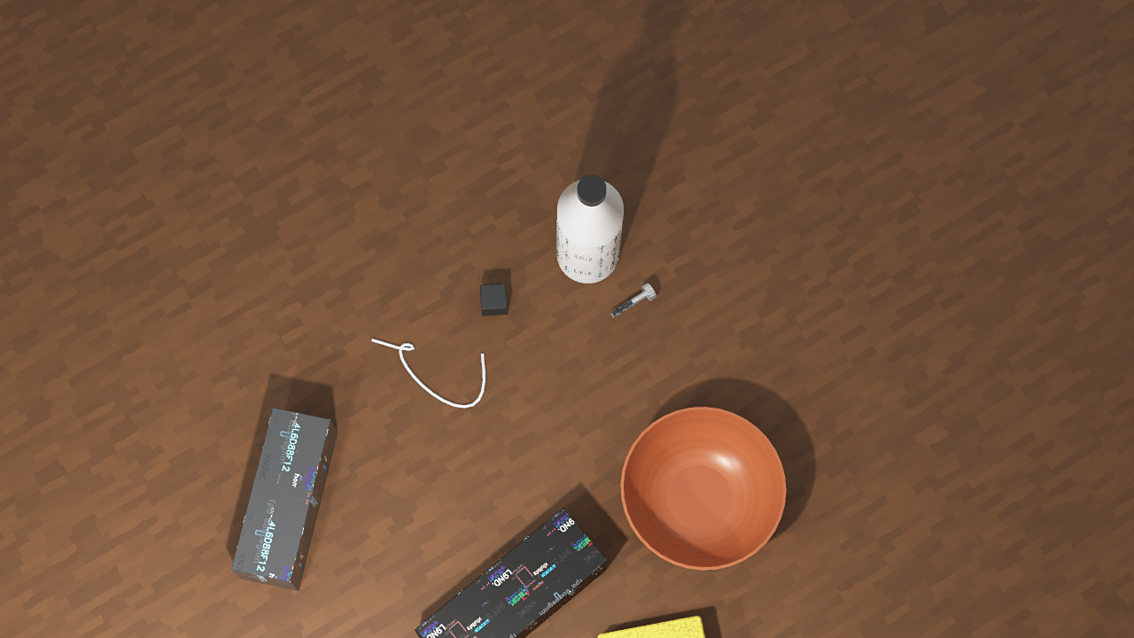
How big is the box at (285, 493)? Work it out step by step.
True size ≈ 18.1 cm
Edges: (264, 583), (305, 414)
Size in pixels = √((305 - 264)² + (583 - 414)²) = 174 px
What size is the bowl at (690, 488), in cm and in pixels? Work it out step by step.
True size ≈ 17.4 cm
Edges: (621, 488), (785, 488)
Size in pixels = 785 - 621 = 164 px
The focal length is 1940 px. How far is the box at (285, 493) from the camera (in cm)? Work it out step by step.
Distance from the camera = focal length × true size / size in pixels = 1940 × 18.1 / 174 = 201.8 cm
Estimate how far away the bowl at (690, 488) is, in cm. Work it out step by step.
Distance from the camera = focal length × true size / size in pixels = 1940 × 17.4 / 164 = 205.8 cm
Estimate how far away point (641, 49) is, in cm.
224.9
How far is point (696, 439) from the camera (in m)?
2.106
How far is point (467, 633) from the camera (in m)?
1.998
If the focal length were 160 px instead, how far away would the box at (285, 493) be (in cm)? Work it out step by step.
Distance from the camera = focal length × true size / size in pixels = 160 × 18.1 / 174 = 16.6 cm
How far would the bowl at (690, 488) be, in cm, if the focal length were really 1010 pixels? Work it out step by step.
Distance from the camera = focal length × true size / size in pixels = 1010 × 17.4 / 164 = 107.2 cm
